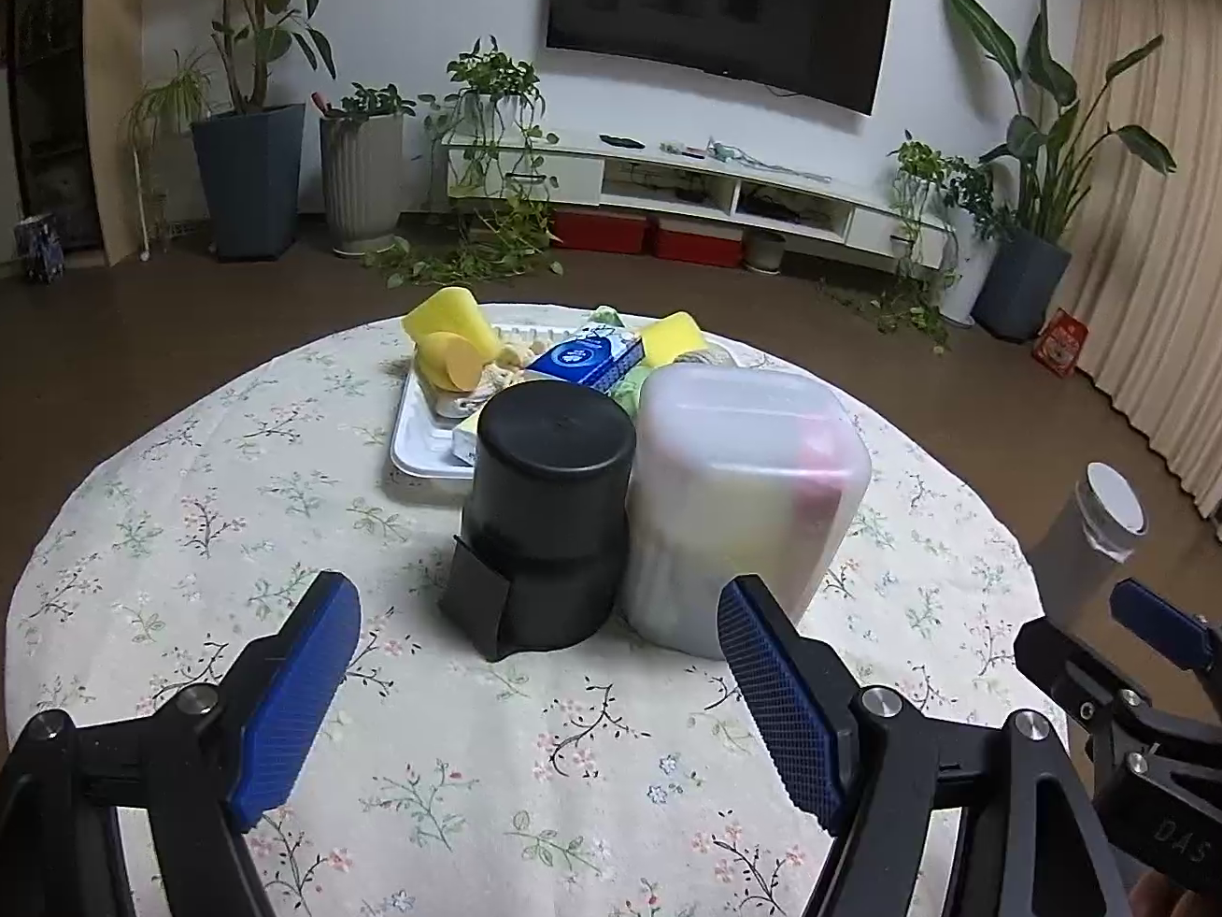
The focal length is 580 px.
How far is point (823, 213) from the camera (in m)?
1.97
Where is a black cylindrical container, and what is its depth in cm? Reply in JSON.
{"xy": [542, 545], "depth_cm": 24.1}
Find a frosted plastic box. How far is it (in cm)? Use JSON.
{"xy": [750, 469], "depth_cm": 22.0}
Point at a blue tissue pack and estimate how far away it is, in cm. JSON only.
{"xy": [599, 355], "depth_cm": 39.2}
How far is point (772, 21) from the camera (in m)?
1.62
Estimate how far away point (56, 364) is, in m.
1.26
